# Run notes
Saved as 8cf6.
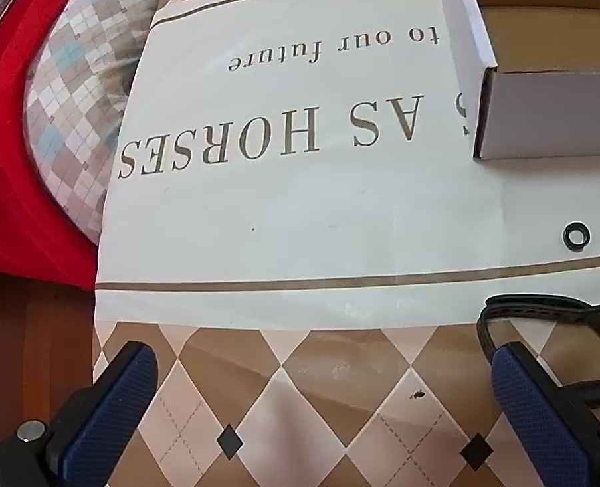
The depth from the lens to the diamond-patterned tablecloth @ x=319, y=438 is 7 inches.
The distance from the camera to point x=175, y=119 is 10 inches.
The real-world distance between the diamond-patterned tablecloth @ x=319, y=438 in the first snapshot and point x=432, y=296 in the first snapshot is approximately 3 inches.
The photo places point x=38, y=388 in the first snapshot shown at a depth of 32 inches.
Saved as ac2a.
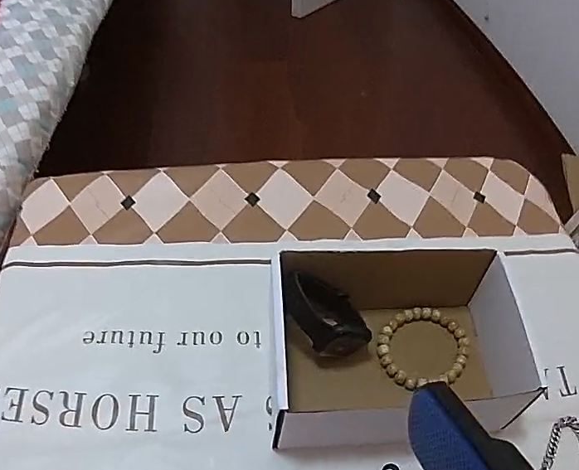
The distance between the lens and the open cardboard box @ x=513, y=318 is 14 inches.
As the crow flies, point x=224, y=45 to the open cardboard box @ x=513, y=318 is 59 inches.
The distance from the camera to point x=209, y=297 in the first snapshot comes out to 8 inches.
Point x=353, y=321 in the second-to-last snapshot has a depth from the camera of 7 inches.
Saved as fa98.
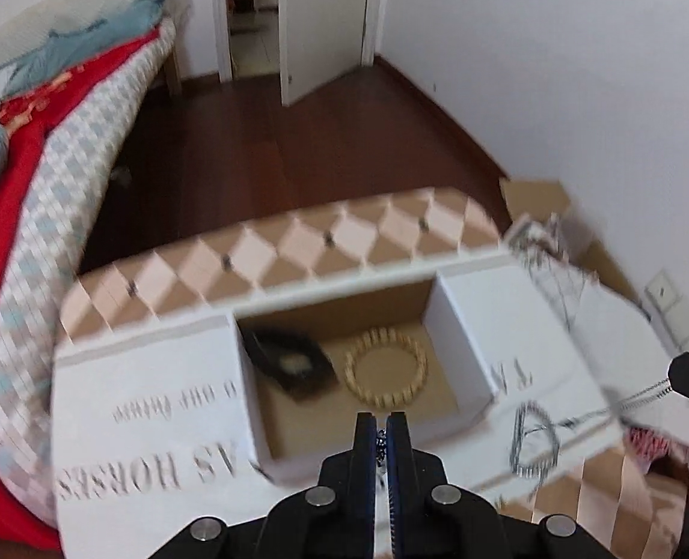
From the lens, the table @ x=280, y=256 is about 16 inches away.
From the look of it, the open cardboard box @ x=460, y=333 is 11 inches from the camera.
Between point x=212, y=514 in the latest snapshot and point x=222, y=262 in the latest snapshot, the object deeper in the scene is point x=222, y=262 in the latest snapshot.
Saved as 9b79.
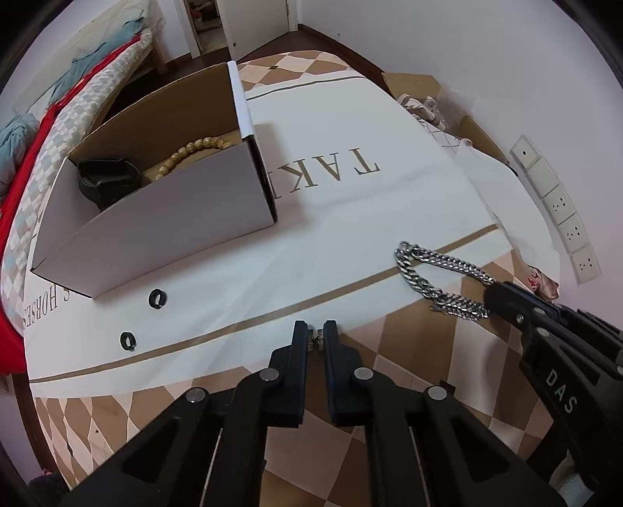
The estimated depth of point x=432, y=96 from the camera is 23 inches.
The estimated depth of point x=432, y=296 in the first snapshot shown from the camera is 7 inches.
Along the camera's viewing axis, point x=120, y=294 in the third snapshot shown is 15 inches out.
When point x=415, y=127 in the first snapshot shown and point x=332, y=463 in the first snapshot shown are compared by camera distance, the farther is point x=415, y=127 in the first snapshot shown.
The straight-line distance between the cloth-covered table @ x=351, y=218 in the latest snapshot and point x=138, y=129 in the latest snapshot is 8 inches.
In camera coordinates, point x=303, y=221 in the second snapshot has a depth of 19 inches.
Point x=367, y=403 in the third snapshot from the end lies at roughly 14 inches from the camera.
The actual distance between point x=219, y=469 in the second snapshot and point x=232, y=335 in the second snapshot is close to 4 inches.
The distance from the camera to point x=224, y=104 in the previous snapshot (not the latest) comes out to 67 inches.
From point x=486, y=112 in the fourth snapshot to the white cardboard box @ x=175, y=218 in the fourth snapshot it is 34 inches.
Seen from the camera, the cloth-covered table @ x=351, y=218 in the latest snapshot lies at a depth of 6 inches.
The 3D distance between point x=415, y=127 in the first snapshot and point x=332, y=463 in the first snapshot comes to 7 inches.
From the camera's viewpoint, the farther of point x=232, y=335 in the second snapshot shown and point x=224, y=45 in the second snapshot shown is point x=224, y=45 in the second snapshot shown.
